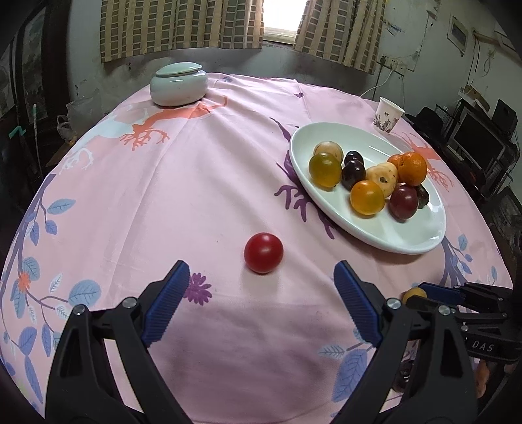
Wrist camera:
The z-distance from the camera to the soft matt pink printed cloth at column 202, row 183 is 221 millimetres.
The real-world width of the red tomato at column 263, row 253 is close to 31 millimetres.
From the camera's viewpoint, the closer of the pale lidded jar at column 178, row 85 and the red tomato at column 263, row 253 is the red tomato.
